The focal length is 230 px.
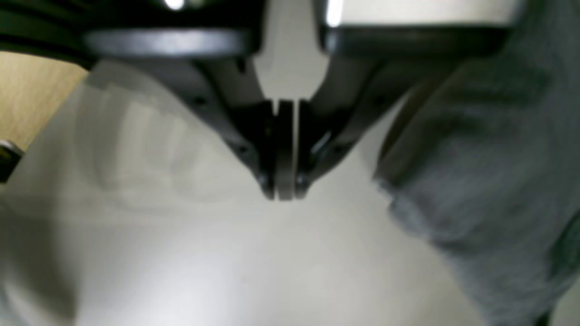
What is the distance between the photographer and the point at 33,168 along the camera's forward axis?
0.638 ft

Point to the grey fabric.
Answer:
[489, 171]

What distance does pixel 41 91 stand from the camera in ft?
2.853

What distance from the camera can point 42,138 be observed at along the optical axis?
191 millimetres

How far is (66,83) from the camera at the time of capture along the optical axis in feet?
2.851

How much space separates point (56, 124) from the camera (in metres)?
0.192

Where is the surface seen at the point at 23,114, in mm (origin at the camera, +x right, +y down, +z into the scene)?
(-994, -179, 879)

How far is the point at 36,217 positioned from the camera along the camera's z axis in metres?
0.209

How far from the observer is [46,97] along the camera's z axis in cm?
87.4

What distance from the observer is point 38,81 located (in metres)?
0.864
